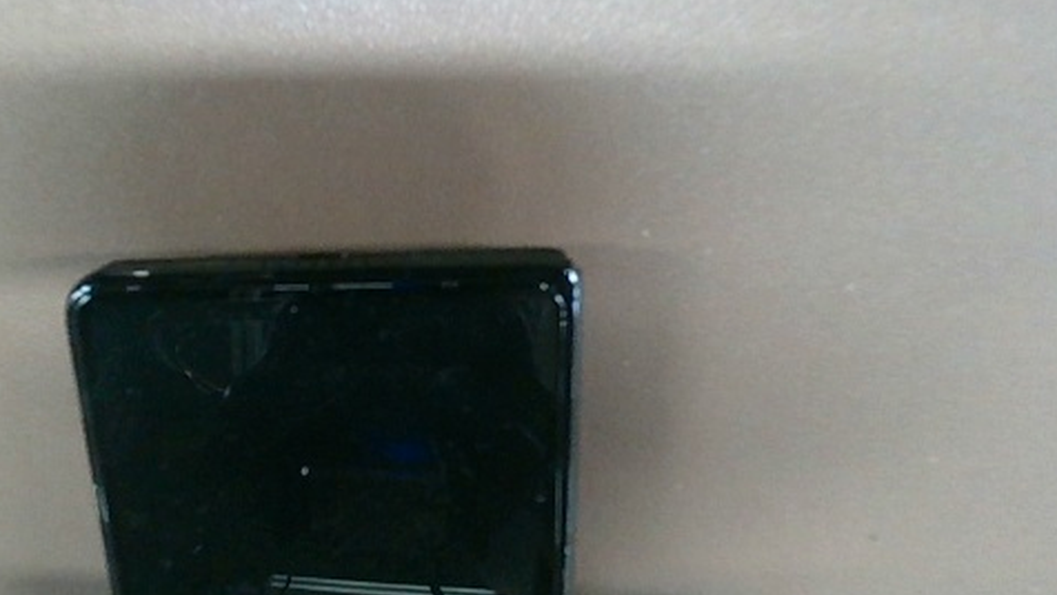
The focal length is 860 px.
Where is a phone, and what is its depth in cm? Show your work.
Pixel: (329, 436)
Endpoints: (109, 566), (567, 563)
Size in pixels = sqrt((567 - 109)**2 + (566 - 563)**2) = 458 px
Actual size ~ 7.1 cm
Distance from the camera = focal length * actual size / size in pixels = 860 * 7.1 / 458 = 13.3 cm
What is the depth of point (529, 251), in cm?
12.4
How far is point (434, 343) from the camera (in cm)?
12.1
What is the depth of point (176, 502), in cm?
13.0
